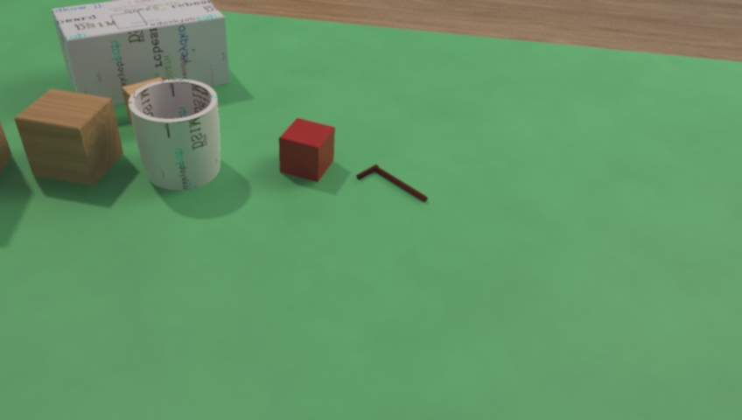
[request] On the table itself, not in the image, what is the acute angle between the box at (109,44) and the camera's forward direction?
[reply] 56 deg.
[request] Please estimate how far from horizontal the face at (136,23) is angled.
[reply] 0 deg.
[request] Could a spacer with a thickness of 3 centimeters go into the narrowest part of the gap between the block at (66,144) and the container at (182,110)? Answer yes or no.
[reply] No.
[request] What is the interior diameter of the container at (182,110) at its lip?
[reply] 5 centimeters.
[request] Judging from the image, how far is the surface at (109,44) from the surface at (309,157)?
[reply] 17 centimeters.
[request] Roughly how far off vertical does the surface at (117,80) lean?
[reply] 0 deg.
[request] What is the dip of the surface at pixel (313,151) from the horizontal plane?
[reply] 89 deg.
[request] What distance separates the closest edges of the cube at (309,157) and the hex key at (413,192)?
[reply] 2 centimeters.
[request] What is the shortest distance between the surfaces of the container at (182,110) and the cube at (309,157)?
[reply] 4 centimeters.
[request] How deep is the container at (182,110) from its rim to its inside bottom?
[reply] 5 centimeters.
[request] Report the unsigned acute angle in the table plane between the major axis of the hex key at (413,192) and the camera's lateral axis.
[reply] 44 deg.
